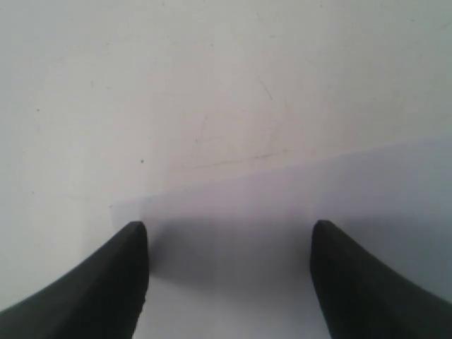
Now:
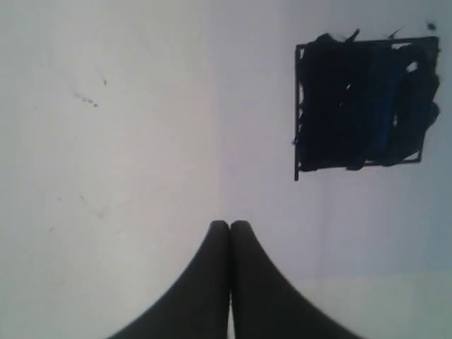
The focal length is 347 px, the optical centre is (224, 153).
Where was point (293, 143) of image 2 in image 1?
out of view
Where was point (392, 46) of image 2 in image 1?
out of view
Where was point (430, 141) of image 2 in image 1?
out of view
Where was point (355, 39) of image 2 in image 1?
out of view
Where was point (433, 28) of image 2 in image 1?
out of view
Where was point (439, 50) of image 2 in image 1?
out of view
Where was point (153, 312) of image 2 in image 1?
on the gripper
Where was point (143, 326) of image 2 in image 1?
on the gripper
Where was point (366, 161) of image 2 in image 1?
out of view
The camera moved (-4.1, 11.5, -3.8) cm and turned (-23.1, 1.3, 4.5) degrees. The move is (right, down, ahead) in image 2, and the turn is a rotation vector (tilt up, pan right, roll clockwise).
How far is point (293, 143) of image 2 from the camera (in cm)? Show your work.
Same point in image 1: out of view, so can't triangulate
Estimated depth ~ 22.2 cm
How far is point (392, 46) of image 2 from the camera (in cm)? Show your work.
Same point in image 1: out of view, so can't triangulate
Estimated depth ~ 20.2 cm
